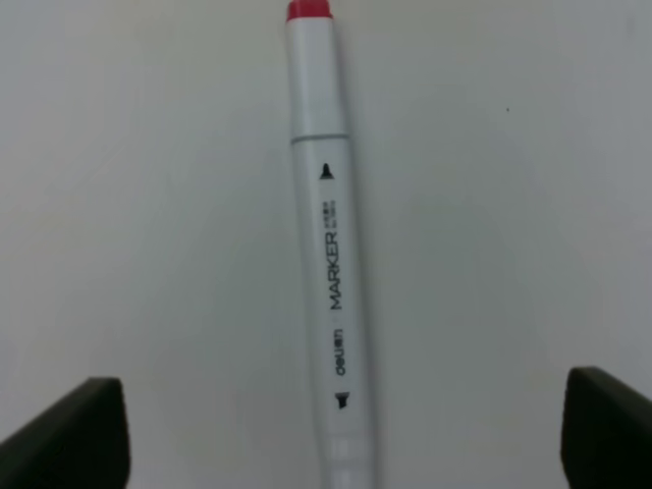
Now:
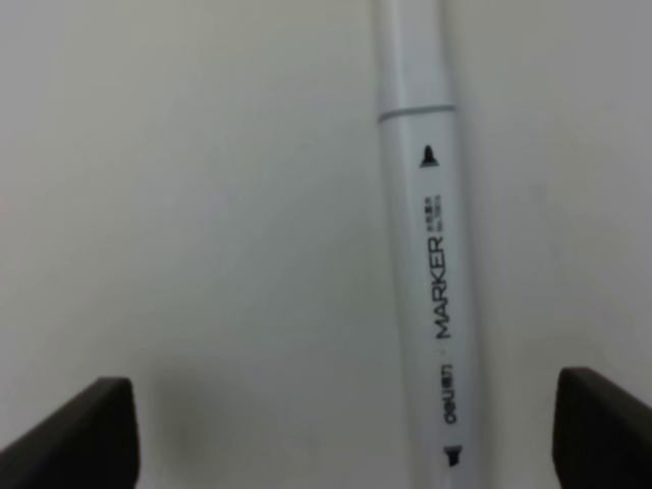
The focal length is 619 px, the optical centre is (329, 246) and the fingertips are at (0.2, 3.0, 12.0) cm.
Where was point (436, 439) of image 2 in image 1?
[329, 387]
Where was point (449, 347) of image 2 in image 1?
[340, 316]
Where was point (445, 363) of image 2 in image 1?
[337, 328]
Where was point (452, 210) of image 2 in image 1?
[344, 212]
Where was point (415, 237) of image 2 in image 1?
[315, 232]
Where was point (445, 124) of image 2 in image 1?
[340, 148]
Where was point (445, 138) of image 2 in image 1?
[340, 158]
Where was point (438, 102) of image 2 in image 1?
[335, 131]
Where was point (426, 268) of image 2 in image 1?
[324, 256]
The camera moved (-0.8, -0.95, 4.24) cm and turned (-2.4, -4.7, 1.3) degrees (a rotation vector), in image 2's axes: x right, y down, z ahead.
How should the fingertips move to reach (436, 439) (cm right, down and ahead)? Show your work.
Same point in image 1: (329, 387)
Lens distortion: small
Without the rotation = (329, 387) rotated by (2.4, 4.7, -1.3) degrees = (383, 360)
Parallax in y = 360 - 439 = -79 px
Pixels from centre = 360 - 246 = 114 px
Depth = (focal length × move down - pixels from centre × move ahead) / parallax = (619 × (-0.95) - 114 × 4.24) / (-79) = (-588.05 - 483.36) / (-79) = -1071.41 / (-79) = 13.6 cm
Right of the camera = (x - centre x) × depth / focal length = (436 - 329) × 13.6 / 619 = 2.4 cm
Down from the camera = (y - centre y) × depth / focal length = (439 - 246) × 13.6 / 619 = 4.2 cm
Offset = (right, down, depth) - fingertips = (2.4, 4.2, 13.6) - (0.2, 3.0, 12.0) = (2.2, 1.2, 1.6) cm
If I closed now, would that point be between the fingertips? maybe
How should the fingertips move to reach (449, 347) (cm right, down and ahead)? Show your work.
Same point in image 1: (340, 316)
Lens distortion: small
Without the rotation = (340, 316) rotated by (2.4, 4.7, -1.3) degrees = (392, 289)
Parallax in y = 289 - 347 = -58 px
Pixels from centre = 289 - 246 = 43 px
Depth = (focal length × move down - pixels from centre × move ahead) / parallax = (619 × (-0.95) - 43 × 4.24) / (-58) = (-588.05 - 182.32) / (-58) = -770.37 / (-58) = 13.3 cm
Right of the camera = (x - centre x) × depth / focal length = (449 - 329) × 13.3 / 619 = 2.6 cm
Down from the camera = (y - centre y) × depth / focal length = (347 - 246) × 13.3 / 619 = 2.2 cm
Offset = (right, down, depth) - fingertips = (2.6, 2.2, 13.3) - (0.2, 3.0, 12.0) = (2.4, -0.8, 1.3) cm
If I closed now, would that point be between the fingertips? maybe
